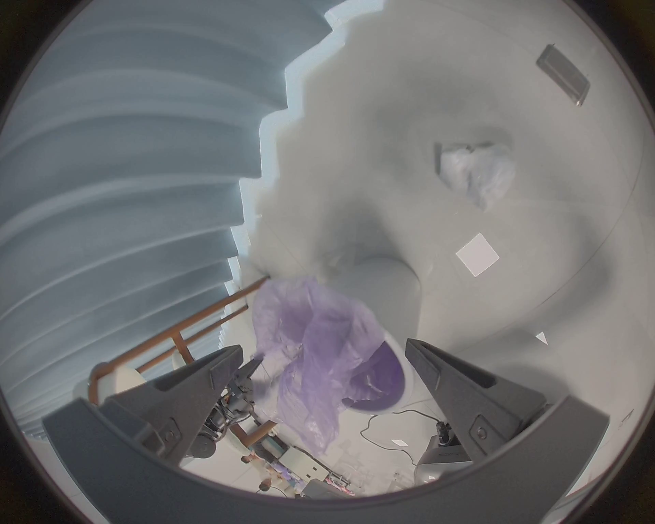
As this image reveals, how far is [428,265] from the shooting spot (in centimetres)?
33.5

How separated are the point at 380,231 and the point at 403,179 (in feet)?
0.382

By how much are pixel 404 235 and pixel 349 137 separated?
240 millimetres

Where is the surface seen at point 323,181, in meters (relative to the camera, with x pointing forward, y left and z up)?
(0.409, 0.007, 0.196)

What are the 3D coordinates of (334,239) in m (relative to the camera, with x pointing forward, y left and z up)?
(0.450, -0.020, 0.057)

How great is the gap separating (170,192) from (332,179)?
0.457 meters

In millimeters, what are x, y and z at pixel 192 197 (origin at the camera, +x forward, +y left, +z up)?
(435, 404, 193)

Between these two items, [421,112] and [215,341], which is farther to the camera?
[215,341]

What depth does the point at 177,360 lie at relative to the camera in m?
0.378

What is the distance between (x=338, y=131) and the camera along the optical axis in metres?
0.340

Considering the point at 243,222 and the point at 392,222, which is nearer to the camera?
the point at 392,222

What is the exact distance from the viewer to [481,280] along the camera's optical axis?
0.890ft

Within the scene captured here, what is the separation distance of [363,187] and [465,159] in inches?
8.12

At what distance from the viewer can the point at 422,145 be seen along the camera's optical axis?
0.261 meters

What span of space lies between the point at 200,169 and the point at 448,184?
53.0cm

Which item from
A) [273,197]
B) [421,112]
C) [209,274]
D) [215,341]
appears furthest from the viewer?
[215,341]

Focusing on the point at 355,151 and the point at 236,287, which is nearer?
the point at 355,151

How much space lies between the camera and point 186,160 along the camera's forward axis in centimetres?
30.5

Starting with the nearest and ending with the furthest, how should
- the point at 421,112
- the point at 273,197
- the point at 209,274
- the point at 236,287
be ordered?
1. the point at 421,112
2. the point at 273,197
3. the point at 209,274
4. the point at 236,287

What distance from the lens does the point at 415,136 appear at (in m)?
0.261

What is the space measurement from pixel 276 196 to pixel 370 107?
358mm

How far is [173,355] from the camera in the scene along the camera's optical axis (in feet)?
1.270

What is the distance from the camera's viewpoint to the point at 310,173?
42.2 centimetres
